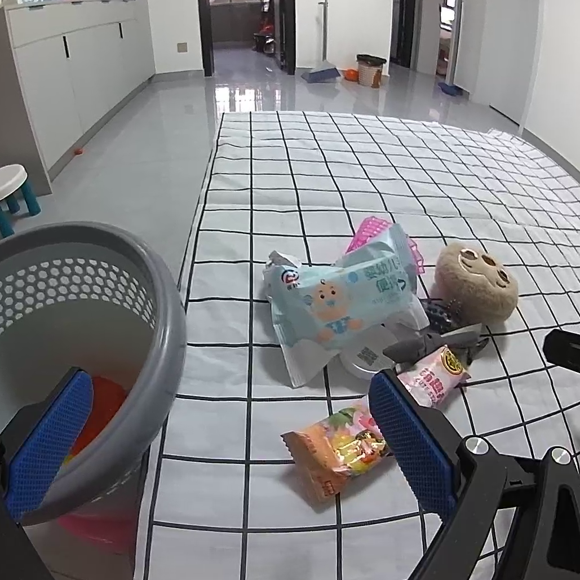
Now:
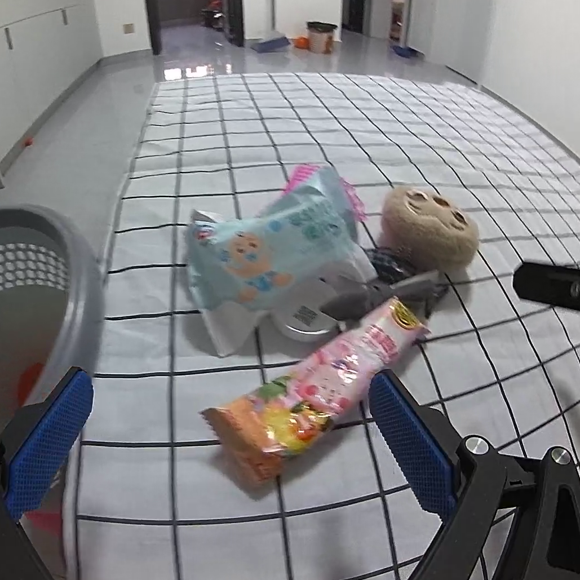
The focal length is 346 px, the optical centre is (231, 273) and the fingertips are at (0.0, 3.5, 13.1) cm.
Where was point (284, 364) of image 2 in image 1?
[348, 397]
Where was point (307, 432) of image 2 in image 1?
[368, 456]
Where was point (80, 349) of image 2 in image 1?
[166, 371]
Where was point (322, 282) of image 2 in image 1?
[382, 327]
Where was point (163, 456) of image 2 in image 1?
[238, 472]
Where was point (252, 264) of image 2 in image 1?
[331, 309]
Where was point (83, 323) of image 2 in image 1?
[169, 347]
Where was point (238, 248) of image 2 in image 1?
[320, 294]
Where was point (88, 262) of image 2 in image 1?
[172, 289]
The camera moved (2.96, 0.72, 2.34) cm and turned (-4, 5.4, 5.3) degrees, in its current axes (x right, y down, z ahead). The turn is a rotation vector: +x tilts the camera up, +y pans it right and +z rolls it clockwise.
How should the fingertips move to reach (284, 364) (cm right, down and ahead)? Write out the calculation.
Same point in image 1: (348, 397)
Lens distortion: too large to triangulate
Estimated depth: about 17.7 cm
Right of the camera: about 2.8 cm
Down from the camera: about 4.8 cm
Offset = (right, down, depth) - fingertips = (2.8, 4.8, 17.7) - (0.0, 3.5, 13.1) = (2.8, 1.3, 4.6) cm
Between the fingers? no
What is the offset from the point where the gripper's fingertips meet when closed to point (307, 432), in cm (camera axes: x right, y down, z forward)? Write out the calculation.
Same point in image 1: (368, 456)
Lens distortion: too large to triangulate
Estimated depth: about 13.3 cm
Right of the camera: about 3.2 cm
Down from the camera: about 6.7 cm
Offset = (right, down, depth) - fingertips = (3.2, 6.7, 13.3) - (0.0, 3.5, 13.1) = (3.2, 3.2, 0.2) cm
Between the fingers? no
